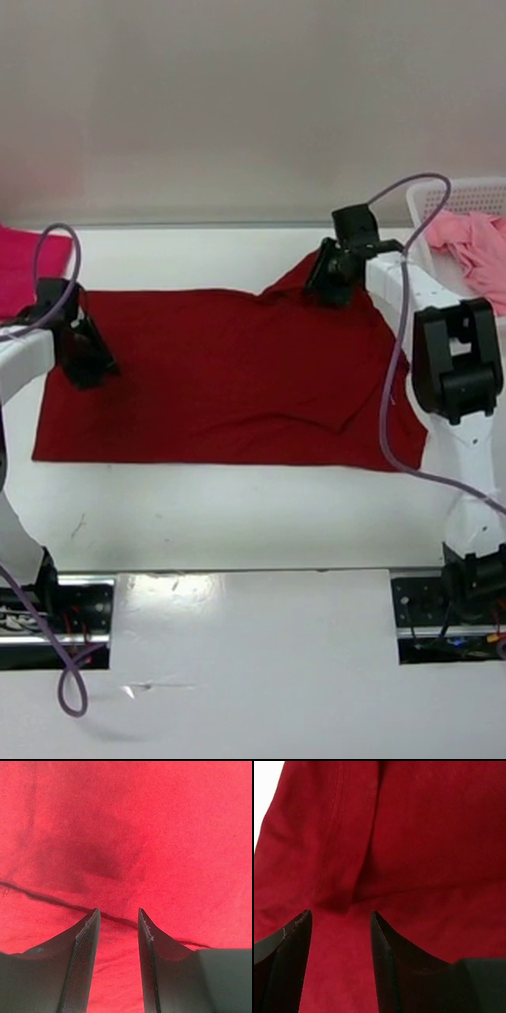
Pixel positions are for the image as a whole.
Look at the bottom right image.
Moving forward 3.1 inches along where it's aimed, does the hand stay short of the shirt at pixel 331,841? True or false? false
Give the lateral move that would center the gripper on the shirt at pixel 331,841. 0.2 inches left
